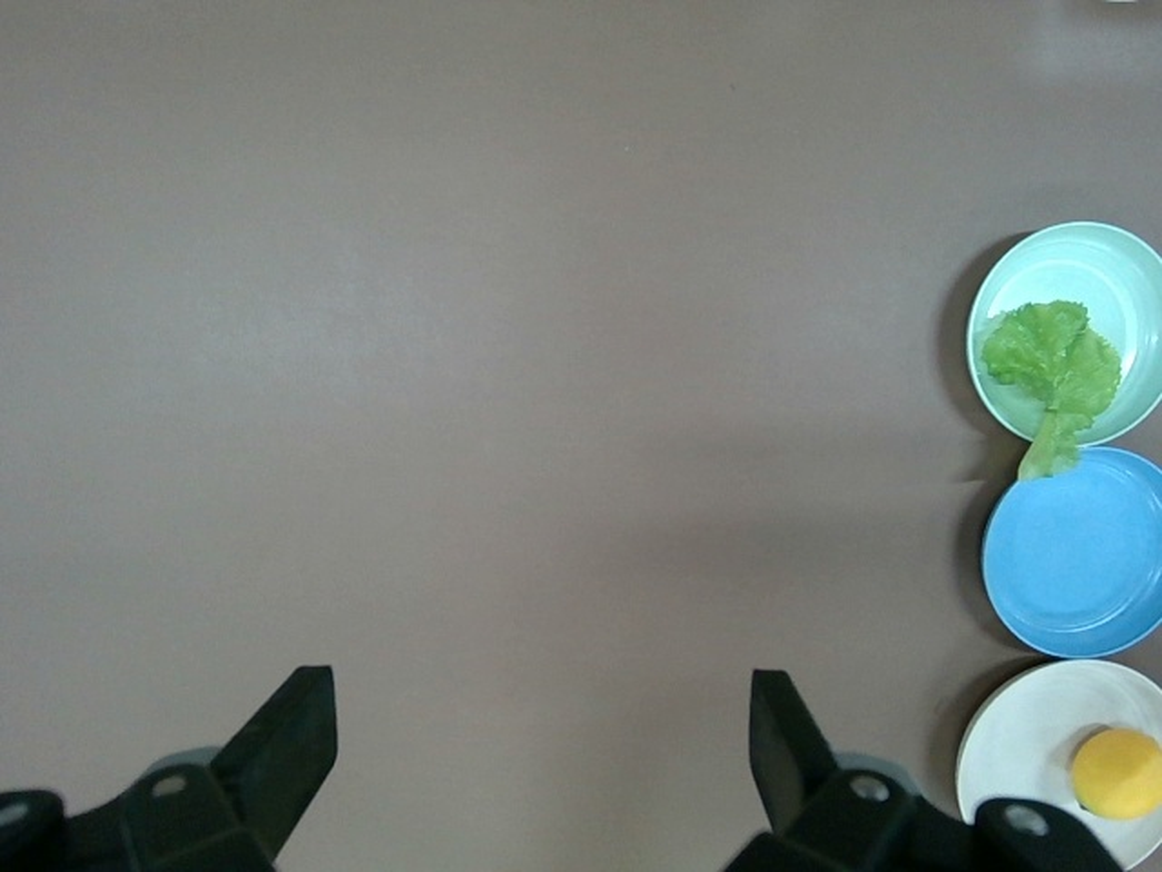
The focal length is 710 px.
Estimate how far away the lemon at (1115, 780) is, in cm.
61.1
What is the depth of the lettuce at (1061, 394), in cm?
62.9
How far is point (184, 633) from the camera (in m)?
0.63
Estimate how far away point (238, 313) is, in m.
0.61
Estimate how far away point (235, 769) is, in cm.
11.5
